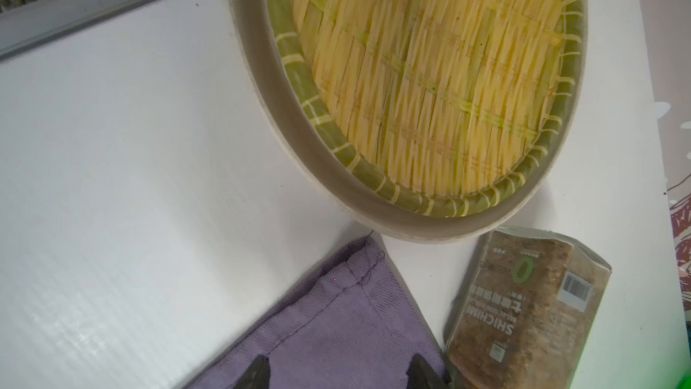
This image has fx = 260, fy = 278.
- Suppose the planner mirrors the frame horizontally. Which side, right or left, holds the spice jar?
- Left
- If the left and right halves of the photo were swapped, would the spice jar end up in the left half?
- Yes
